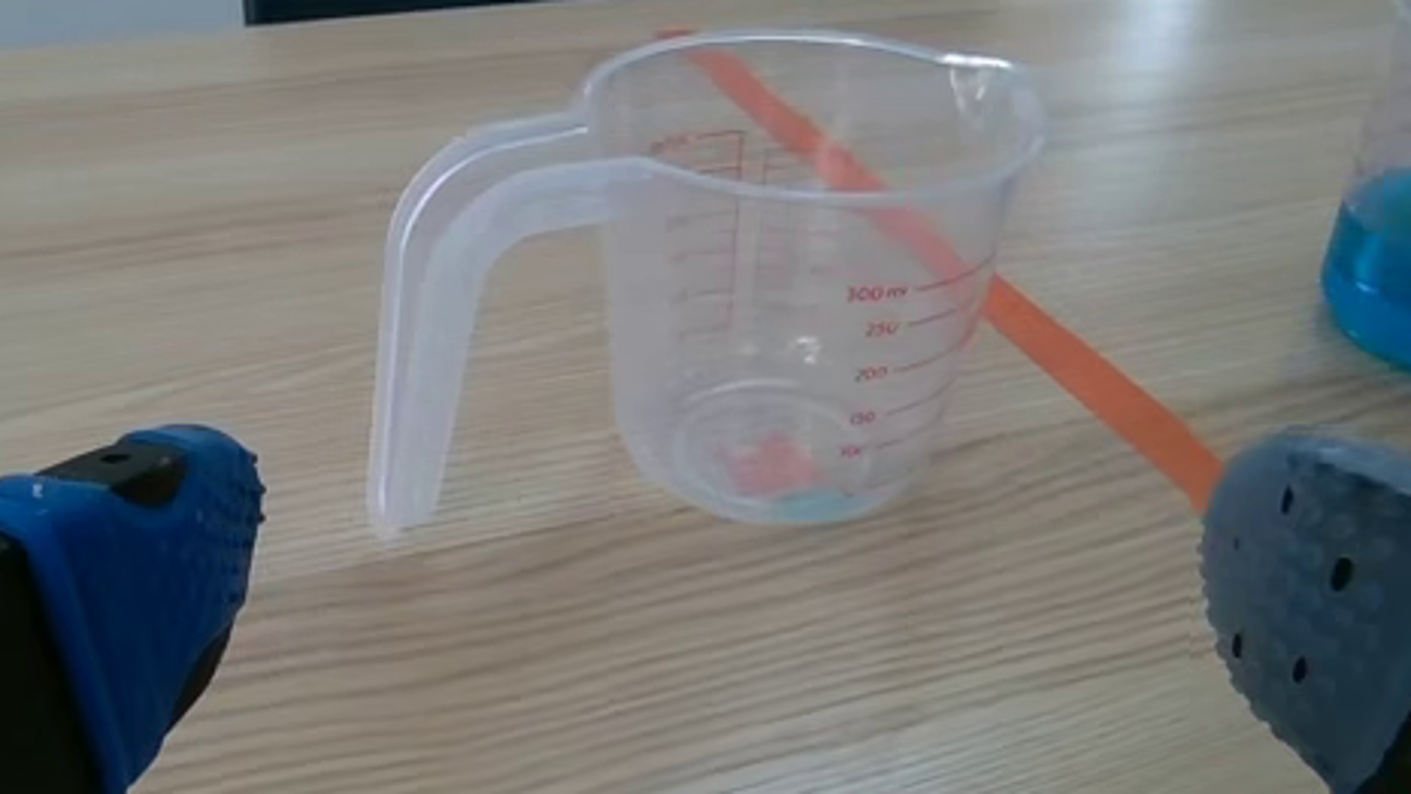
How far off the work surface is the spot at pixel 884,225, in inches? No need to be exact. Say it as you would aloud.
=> three inches
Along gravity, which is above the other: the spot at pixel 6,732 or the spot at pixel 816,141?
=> the spot at pixel 6,732
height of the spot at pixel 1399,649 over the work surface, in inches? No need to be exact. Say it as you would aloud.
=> four inches
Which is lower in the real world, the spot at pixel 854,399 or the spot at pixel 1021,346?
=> the spot at pixel 1021,346
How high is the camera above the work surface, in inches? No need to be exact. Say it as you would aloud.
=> seven inches
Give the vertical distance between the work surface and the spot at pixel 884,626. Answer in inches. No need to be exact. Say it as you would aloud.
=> zero inches
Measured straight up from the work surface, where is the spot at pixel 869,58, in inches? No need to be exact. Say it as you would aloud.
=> three inches
